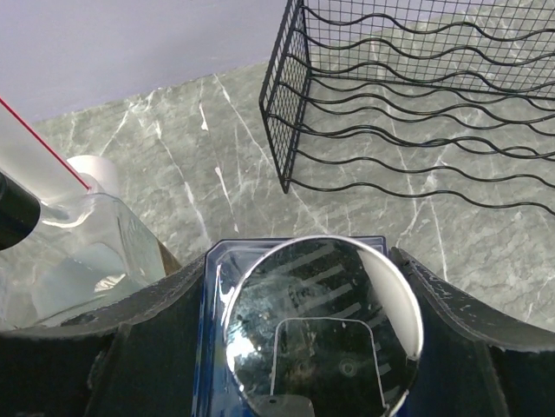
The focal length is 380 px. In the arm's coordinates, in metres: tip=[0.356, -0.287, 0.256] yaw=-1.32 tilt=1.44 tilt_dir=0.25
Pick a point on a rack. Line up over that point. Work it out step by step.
Rack: at (425, 93)
Where the gripper would land: (317, 362)
Error right in the image ≈ 0.136 m
Error up in the image ≈ 0.344 m
Image right, in the arm's axes = (cos(yaw), sin(yaw)) = (cos(-1.32), sin(-1.32)) = (0.248, -0.969)
Image up, in the arm's axes = (-sin(yaw), cos(yaw)) = (0.969, 0.248)
Move = error right × image right + error up × image up = 0.136 × (0.248, -0.969) + 0.344 × (0.969, 0.248) = (0.367, -0.046) m
New position = tip + move = (0.356, -0.287) + (0.367, -0.046) = (0.723, -0.333) m
Length of the move = √(0.367² + (-0.046)²) = 0.370 m
Lined up already (within 0.02 m)? 0.370 ≥ 0.02, so no
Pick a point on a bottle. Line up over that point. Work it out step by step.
Bottle: at (75, 249)
Where the gripper would land: (317, 362)
Error right in the image ≈ -0.120 m
Error up in the image ≈ 0.015 m
Image right, in the arm's axes = (cos(yaw), sin(yaw)) = (cos(-1.32), sin(-1.32)) = (0.248, -0.969)
Image up, in the arm's axes = (-sin(yaw), cos(yaw)) = (0.969, 0.248)
Move = error right × image right + error up × image up = -0.120 × (0.248, -0.969) + 0.015 × (0.969, 0.248) = (-0.015, 0.120) m
New position = tip + move = (0.356, -0.287) + (-0.015, 0.120) = (0.341, -0.167) m
Length of the move = √((-0.015)² + 0.120²) = 0.121 m
Lined up already (within 0.02 m)? 0.121 ≥ 0.02, so no
